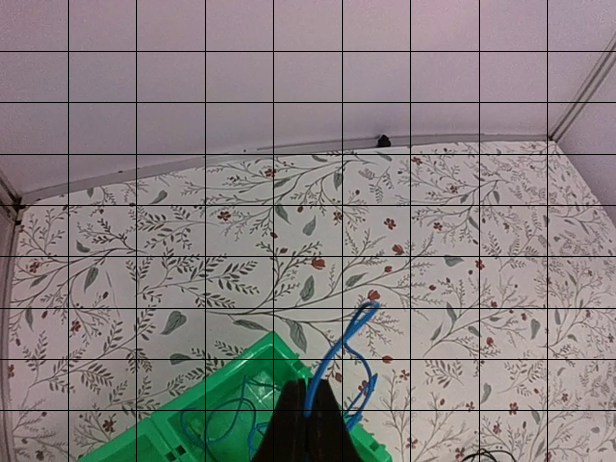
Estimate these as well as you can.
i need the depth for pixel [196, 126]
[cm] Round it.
42 centimeters
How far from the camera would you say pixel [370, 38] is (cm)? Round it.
37 centimeters
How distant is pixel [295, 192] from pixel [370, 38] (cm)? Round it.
23 centimeters
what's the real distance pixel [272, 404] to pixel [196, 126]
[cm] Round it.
35 centimeters
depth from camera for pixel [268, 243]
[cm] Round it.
38 centimeters
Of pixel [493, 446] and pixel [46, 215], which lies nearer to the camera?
pixel [493, 446]
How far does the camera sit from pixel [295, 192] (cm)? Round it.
43 centimeters
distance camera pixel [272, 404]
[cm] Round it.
28 centimeters
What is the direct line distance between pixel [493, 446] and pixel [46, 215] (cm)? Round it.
63 centimeters
